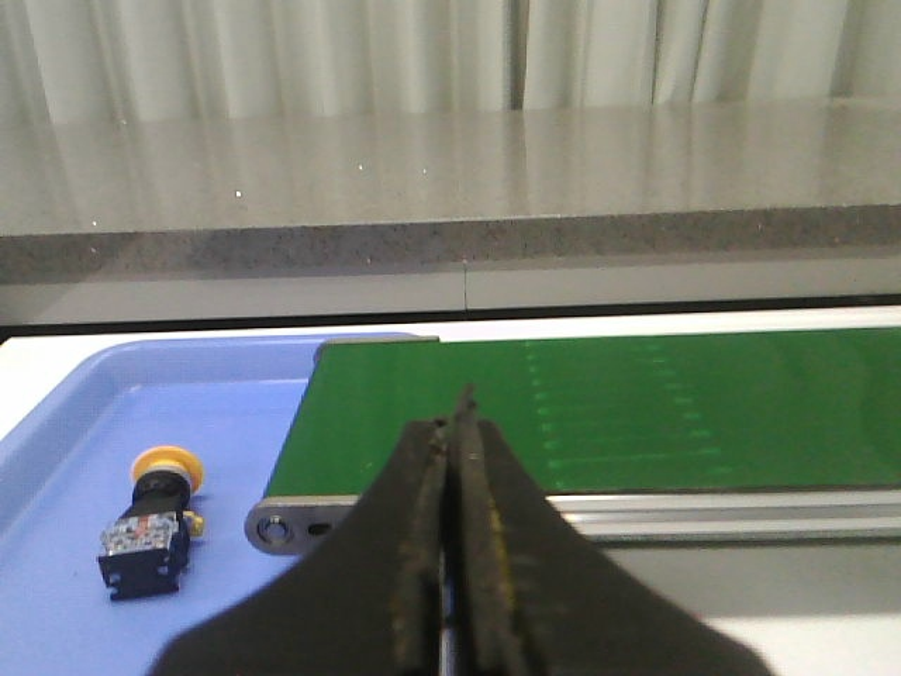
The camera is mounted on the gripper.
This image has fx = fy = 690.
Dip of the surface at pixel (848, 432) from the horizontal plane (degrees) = 1
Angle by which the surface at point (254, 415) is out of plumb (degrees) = 89
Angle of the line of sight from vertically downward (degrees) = 64
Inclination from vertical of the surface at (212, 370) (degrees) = 19
